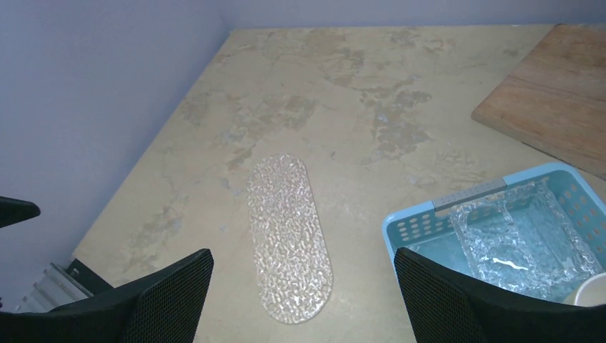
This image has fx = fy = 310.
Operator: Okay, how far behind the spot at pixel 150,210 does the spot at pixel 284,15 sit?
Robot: approx. 12.9 centimetres
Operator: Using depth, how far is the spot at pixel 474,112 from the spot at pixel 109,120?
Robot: approx. 73.8 centimetres
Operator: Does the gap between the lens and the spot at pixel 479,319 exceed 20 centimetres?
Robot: no
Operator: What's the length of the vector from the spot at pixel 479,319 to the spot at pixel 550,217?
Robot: approx. 38.1 centimetres
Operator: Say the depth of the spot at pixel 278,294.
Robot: approx. 45.6 centimetres
